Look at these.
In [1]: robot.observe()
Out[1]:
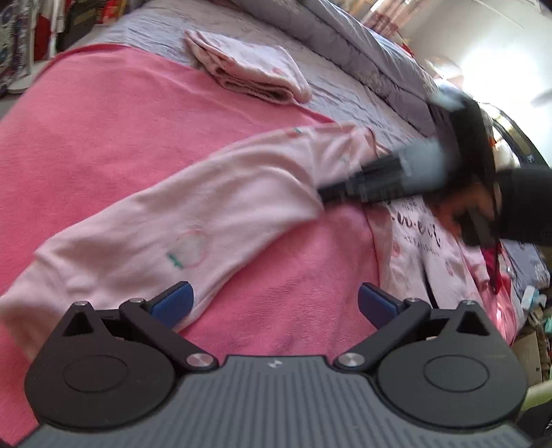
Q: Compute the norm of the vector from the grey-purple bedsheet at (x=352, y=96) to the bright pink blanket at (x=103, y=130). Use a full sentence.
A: Between the grey-purple bedsheet at (x=352, y=96) and the bright pink blanket at (x=103, y=130), the distance is 66.9 cm.
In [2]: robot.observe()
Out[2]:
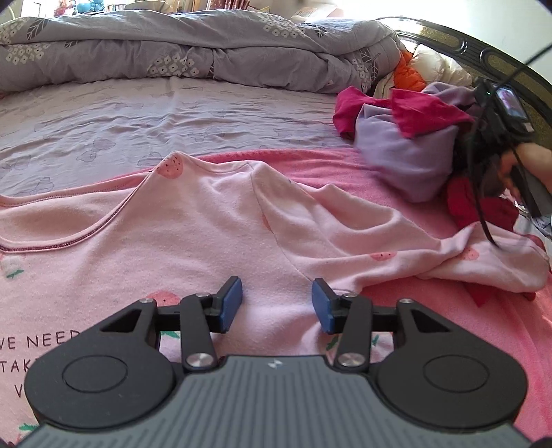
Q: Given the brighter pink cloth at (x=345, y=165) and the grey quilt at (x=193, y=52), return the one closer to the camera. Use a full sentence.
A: Of the brighter pink cloth at (x=345, y=165) and the grey quilt at (x=193, y=52), the lower depth value goes to the brighter pink cloth.
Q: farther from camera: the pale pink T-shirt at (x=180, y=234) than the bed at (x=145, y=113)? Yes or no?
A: No
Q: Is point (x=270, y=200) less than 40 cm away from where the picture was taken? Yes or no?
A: Yes
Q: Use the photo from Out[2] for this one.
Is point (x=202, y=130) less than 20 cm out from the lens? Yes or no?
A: No
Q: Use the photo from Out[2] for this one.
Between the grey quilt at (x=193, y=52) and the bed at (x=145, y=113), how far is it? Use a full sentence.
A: The real-world distance between the bed at (x=145, y=113) and the grey quilt at (x=193, y=52) is approximately 33.6 cm.
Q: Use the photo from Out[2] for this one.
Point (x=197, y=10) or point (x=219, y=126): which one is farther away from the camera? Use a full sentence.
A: From the camera's viewpoint, the farther of point (x=197, y=10) and point (x=219, y=126) is point (x=197, y=10).
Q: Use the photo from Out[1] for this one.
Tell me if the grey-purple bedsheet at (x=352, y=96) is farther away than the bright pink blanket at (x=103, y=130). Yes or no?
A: Yes
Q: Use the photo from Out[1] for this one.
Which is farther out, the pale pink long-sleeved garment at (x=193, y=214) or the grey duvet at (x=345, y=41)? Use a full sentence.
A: Of the pale pink long-sleeved garment at (x=193, y=214) and the grey duvet at (x=345, y=41), the one with the larger depth is the grey duvet.
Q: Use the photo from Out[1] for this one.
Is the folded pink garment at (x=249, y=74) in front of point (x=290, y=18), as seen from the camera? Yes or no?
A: Yes
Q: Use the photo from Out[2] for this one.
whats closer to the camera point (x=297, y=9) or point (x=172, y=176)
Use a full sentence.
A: Looking at point (x=297, y=9) and point (x=172, y=176), what sits nearer the lens is point (x=172, y=176).
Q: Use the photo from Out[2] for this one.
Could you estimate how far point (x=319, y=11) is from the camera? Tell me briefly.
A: Point (x=319, y=11) appears at a camera distance of 133.0 cm.
